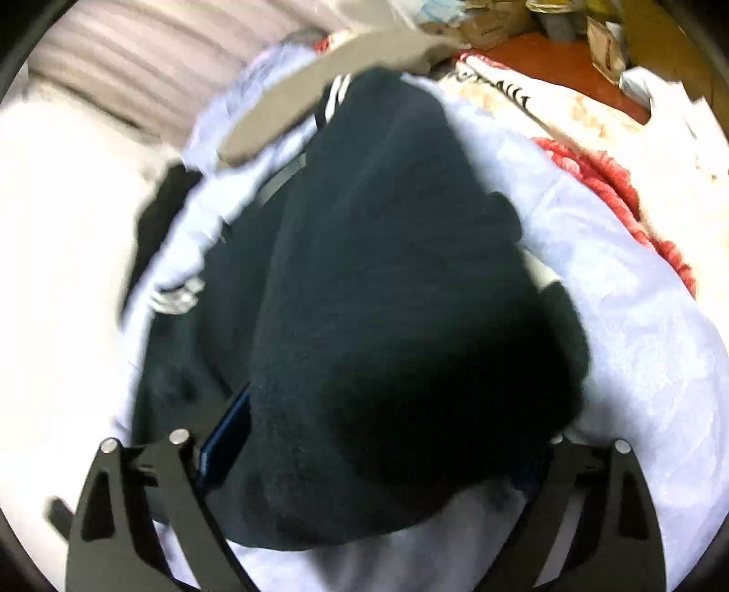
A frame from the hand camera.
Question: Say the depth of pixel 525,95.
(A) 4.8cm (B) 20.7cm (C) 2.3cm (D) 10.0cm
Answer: B

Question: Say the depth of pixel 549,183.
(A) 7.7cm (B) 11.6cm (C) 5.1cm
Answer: B

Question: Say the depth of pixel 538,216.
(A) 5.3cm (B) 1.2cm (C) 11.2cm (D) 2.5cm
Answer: C

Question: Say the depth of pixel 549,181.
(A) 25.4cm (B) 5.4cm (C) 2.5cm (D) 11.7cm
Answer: D

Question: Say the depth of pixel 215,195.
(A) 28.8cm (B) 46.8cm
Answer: B

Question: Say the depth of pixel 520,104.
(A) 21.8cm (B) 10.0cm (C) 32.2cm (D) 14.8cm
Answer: A

